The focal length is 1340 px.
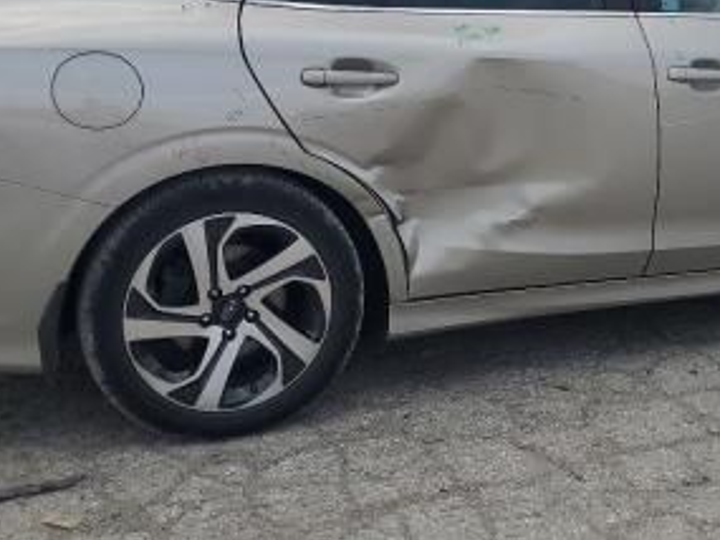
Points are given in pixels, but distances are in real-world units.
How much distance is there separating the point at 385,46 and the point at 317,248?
539mm

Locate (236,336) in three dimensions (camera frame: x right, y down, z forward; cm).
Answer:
(-30, 16, 342)

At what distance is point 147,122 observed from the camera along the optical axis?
10.5 feet

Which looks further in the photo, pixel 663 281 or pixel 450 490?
pixel 663 281

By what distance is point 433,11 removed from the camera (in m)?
3.46

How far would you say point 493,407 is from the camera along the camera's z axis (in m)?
3.67

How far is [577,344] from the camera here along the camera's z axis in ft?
13.4

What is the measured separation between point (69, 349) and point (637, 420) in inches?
62.3

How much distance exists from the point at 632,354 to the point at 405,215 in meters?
0.94

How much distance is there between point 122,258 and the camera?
328cm

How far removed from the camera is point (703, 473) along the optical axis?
3.26 meters

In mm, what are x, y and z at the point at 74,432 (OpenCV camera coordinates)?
(-724, 412, 3592)

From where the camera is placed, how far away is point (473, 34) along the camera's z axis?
346 centimetres

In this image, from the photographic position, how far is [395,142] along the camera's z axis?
3411mm

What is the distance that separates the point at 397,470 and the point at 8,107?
1.26m

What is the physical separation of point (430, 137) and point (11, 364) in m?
1.16

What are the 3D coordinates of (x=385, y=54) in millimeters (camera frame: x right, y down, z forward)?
(63, -547, 3384)

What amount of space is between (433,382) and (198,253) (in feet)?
2.87

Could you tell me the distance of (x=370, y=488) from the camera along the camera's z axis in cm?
326
